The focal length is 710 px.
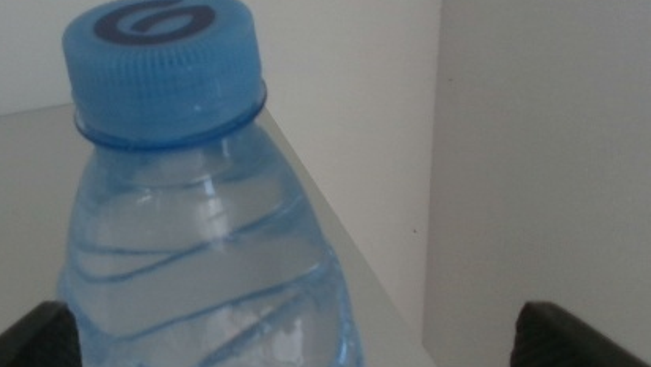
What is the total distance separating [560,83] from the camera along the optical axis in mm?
412

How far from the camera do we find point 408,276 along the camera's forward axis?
640 mm

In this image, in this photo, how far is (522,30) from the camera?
0.428 m

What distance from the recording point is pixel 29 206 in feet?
1.148

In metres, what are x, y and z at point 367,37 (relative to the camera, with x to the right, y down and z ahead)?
(0.028, -0.099, 0.484)

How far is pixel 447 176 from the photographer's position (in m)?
0.554

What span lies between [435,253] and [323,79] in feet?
0.654

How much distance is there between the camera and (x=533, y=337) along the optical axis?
0.370 feet

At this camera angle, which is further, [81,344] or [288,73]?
[288,73]

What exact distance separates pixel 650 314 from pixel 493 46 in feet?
0.581

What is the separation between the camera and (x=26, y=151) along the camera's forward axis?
391 millimetres

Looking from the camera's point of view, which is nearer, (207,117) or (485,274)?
(207,117)

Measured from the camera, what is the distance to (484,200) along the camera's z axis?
0.516m

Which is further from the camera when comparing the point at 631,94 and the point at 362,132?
the point at 362,132

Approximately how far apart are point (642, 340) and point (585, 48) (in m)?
0.161

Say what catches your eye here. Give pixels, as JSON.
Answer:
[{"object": "clear water bottle", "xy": [204, 318]}]

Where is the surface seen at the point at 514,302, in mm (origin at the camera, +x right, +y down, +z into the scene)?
(131, 83, 518)

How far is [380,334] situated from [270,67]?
0.771 ft
